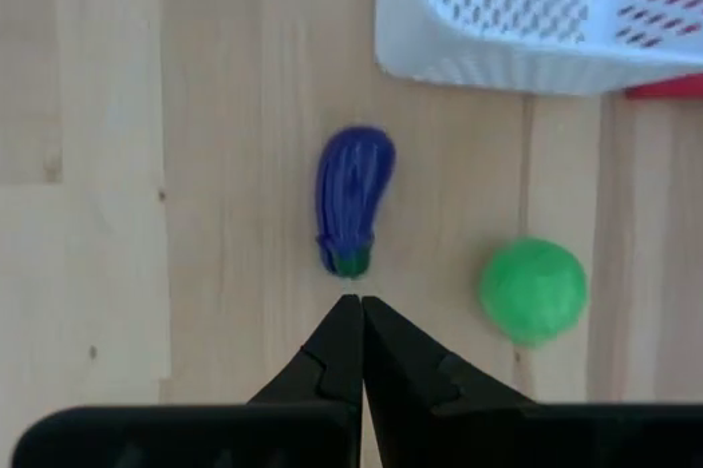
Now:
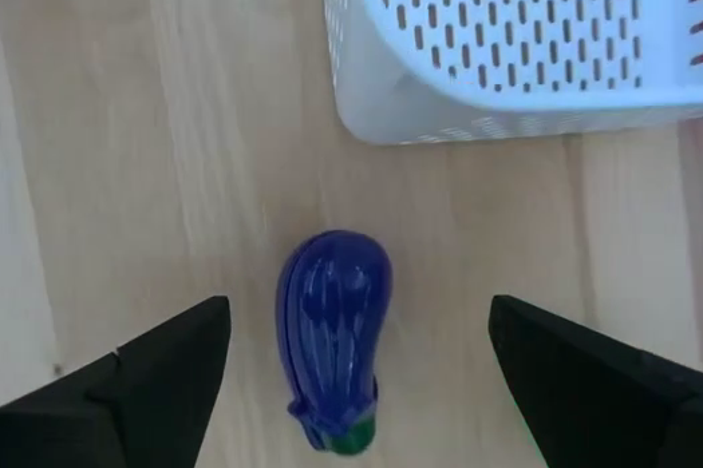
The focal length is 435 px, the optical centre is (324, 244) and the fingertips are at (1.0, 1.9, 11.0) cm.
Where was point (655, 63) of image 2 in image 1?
[593, 27]
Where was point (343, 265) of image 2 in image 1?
[365, 144]
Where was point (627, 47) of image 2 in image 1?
[577, 11]
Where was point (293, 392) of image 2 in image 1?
[321, 229]
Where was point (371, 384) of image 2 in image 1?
[371, 232]
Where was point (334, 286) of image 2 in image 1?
[358, 161]
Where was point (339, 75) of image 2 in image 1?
[379, 21]
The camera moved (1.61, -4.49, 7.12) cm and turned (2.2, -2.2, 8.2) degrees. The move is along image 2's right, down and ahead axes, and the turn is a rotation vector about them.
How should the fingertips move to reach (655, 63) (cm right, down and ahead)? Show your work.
Same point in image 1: (593, 27)
Lens distortion: small
With the camera's turn undone = (593, 27) rotated by (-2.2, 2.2, -8.2) degrees = (578, 6)
Disparity in x = 578 - 655 = -77 px
Pixels from centre = 578 - 324 = 254 px
Depth = (focal length * move right - pixels from centre * move ahead) / disparity = (435 * 1.61 - 254 * 7.12) / (-77) = (700.35 - 1808.48) / (-77) = -1108.13 / (-77) = 14.4 cm
Right of the camera: about 11.1 cm
Down from the camera: about -6.1 cm
From the fingertips = (right, down, depth) - fingertips = (11.1, -6.1, 14.4) - (1.0, 1.9, 11.0) = (10.1, -8.0, 3.4) cm
Would the fingertips close on that exact spot? no
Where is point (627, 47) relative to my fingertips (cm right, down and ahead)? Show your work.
Same point in image 1: (577, 11)
Lens distortion: small
With the camera's turn undone = (577, 11) rotated by (-2.2, 2.2, -8.2) degrees = (559, -7)
Disparity in x = 559 - 627 = -68 px
Pixels from centre = 559 - 324 = 235 px
Depth = (focal length * move right - pixels from centre * move ahead) / disparity = (435 * 1.61 - 235 * 7.12) / (-68) = (700.35 - 1673.2) / (-68) = -972.85 / (-68) = 14.3 cm
Right of the camera: about 10.1 cm
Down from the camera: about -6.6 cm
From the fingertips = (right, down, depth) - fingertips = (10.1, -6.6, 14.3) - (1.0, 1.9, 11.0) = (9.1, -8.5, 3.3) cm
Would the fingertips close on that exact spot? no
